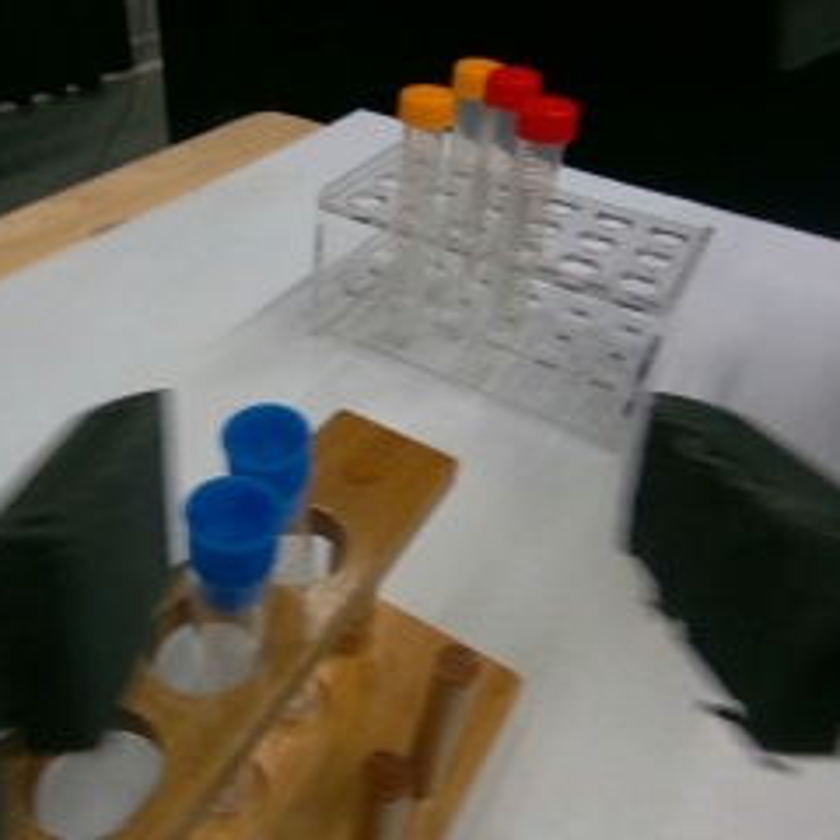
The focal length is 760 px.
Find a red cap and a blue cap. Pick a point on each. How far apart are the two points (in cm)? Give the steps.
Red cap: pixel (547, 124), depth ≈ 27.0 cm
Blue cap: pixel (236, 509), depth ≈ 12.5 cm
Offset across the image ≈ 15.1 cm
Depth offset = 27.0 − 12.5 = 14.5 cm
Distance = √(offset across the image² + depth offset²) = √(15.1² + 14.5²) = 20.9 cm
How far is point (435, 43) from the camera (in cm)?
109.7
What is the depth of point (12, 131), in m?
2.156
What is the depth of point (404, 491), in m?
0.179
